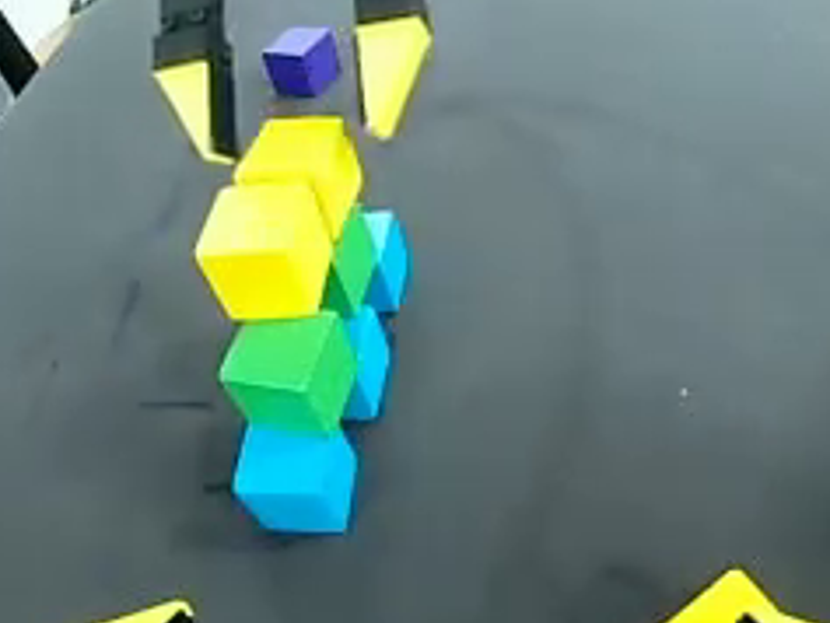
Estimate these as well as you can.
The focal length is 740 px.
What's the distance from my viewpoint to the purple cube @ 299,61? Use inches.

approx. 15.3 in

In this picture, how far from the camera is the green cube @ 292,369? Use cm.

approx. 21.3 cm

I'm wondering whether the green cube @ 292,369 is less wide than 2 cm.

no

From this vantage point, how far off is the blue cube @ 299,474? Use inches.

approx. 8.8 in

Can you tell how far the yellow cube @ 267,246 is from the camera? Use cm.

approx. 20.3 cm

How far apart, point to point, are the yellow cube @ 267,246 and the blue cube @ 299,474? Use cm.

approx. 7.1 cm

